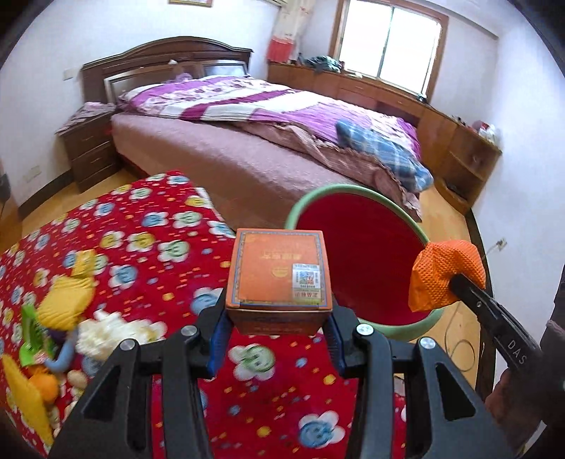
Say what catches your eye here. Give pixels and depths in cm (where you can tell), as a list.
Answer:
- red flowered table cover (148, 226): 26.2 cm
- green wrapper (30, 339)
- bed (247, 155): 69.5 cm
- orange box (279, 272): 9.2 cm
- white crumpled wad (102, 335)

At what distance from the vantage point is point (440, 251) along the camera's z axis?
153 millimetres

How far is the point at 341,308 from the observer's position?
0.09 meters

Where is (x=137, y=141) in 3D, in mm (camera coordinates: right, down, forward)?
(-818, -527, 966)

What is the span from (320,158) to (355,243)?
379mm

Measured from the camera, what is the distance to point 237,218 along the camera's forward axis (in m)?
0.80

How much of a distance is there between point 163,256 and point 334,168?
1.837 ft

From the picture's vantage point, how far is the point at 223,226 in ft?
0.94

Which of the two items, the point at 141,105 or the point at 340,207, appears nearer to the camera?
the point at 340,207

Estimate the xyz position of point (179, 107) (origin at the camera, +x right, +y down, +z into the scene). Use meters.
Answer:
(-0.586, -0.741, 1.017)

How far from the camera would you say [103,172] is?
1.21m

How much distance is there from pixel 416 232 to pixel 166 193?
0.42 m

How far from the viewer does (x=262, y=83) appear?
6.677 ft

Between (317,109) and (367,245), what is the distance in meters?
1.14

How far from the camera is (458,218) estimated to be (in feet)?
5.04

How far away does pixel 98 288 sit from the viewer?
183 mm

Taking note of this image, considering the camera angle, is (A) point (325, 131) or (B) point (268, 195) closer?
(B) point (268, 195)

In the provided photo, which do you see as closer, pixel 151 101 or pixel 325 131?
pixel 325 131
